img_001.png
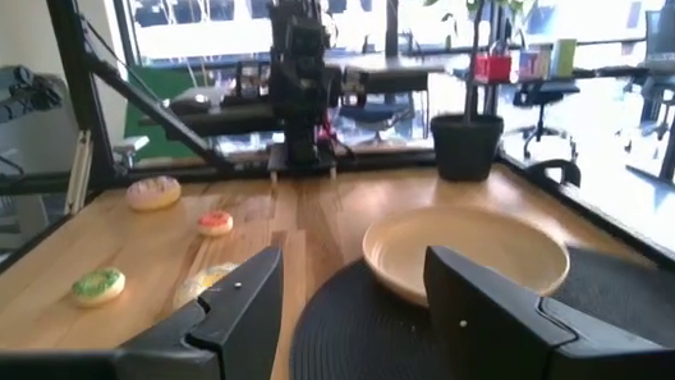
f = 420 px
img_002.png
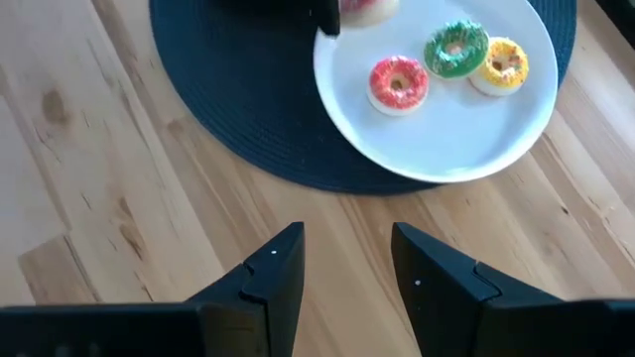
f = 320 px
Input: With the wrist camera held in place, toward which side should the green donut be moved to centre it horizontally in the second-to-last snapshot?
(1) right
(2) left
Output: (1)
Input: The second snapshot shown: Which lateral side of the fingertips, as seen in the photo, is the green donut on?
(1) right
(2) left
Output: (1)
